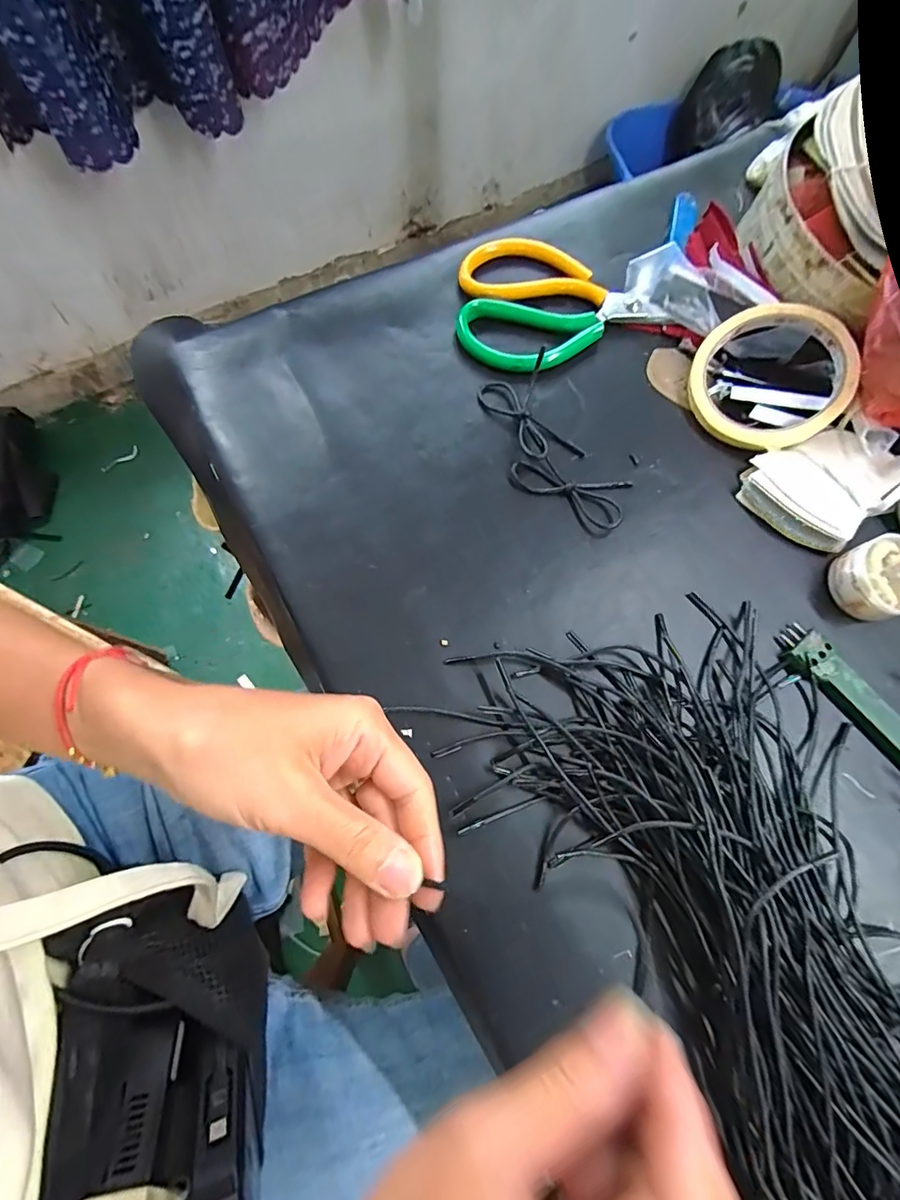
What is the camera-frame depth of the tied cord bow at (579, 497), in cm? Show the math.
Edges: (509, 480), (622, 512)
Actual size parallel to the image plane ≈ 7.3 cm
Size in pixels = √((622 − 509)² + (512 − 480)²) = 117 px
Focal length ≈ 490 px
Depth = focal length × actual size / size in pixels = 490 × 7.3 / 117 = 30.6 cm
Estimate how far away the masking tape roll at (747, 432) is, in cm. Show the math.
Edges: (687, 377), (860, 377)
Actual size parallel to the image plane ≈ 11.0 cm
Size in pixels = 860 − 687 = 173 px
Depth = focal length × actual size / size in pixels = 490 × 11.0 / 173 = 31.2 cm
